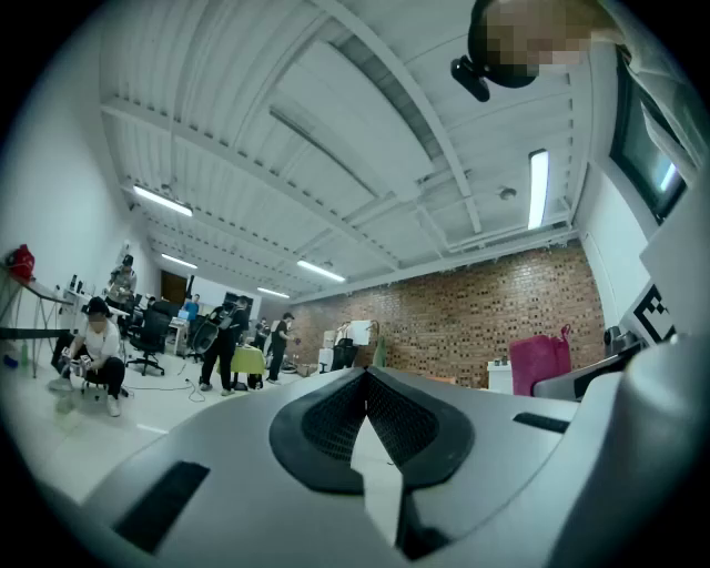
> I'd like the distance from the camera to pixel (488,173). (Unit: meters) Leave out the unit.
1.5
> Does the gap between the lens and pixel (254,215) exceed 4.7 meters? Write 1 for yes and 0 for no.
0
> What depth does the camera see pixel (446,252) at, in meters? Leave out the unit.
3.0
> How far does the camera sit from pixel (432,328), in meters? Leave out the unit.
2.8
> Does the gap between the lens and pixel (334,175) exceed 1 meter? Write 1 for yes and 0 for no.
1
